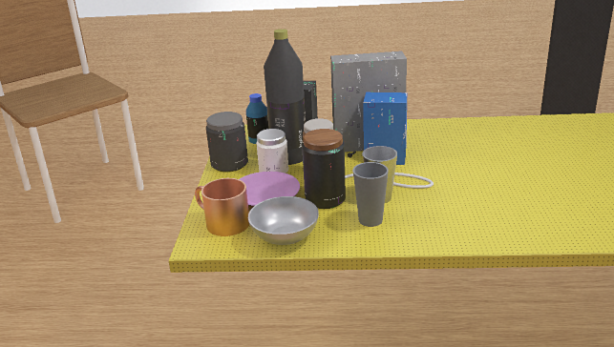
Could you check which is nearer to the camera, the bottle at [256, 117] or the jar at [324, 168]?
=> The jar
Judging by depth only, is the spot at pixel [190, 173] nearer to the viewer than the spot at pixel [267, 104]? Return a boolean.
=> False
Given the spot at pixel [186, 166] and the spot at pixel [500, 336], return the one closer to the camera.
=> The spot at pixel [500, 336]
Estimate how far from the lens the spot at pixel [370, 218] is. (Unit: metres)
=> 1.20 meters
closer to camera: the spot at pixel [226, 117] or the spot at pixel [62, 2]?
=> The spot at pixel [226, 117]
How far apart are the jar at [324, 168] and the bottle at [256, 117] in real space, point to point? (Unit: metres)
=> 0.37 meters
